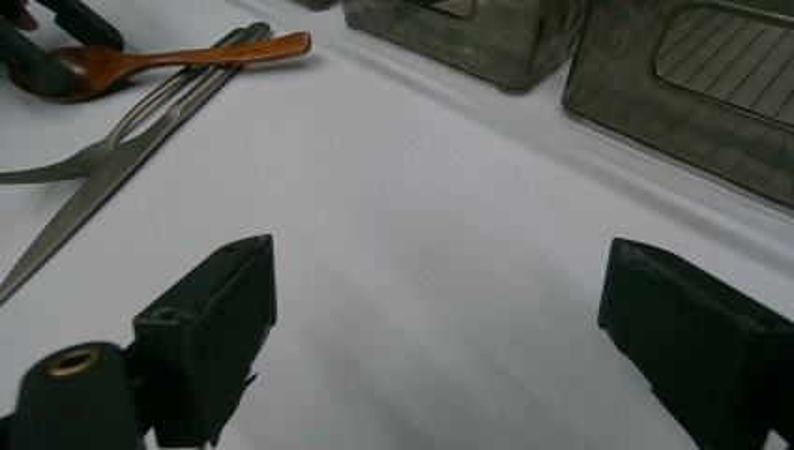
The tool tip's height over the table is 3.7 centimetres.
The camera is 12.8 centimetres above the table.
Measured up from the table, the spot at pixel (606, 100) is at 1.6 centimetres.
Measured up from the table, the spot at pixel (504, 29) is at 3.3 centimetres.
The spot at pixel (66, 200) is 0.0 centimetres above the table.
